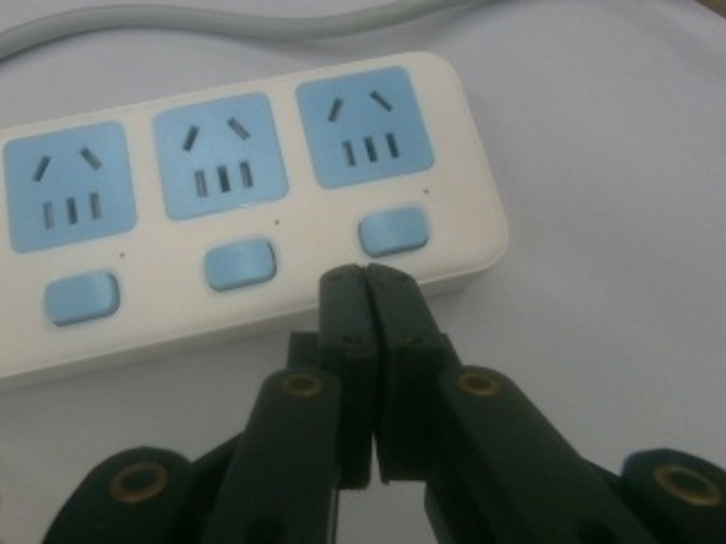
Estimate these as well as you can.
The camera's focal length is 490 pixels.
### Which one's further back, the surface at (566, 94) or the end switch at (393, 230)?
the surface at (566, 94)

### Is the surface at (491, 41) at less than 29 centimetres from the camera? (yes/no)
yes

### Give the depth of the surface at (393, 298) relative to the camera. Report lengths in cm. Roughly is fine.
9 centimetres

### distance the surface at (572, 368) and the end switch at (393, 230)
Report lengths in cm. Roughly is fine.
8 centimetres

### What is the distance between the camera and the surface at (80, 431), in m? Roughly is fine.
0.14 metres

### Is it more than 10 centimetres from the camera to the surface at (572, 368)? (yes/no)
yes

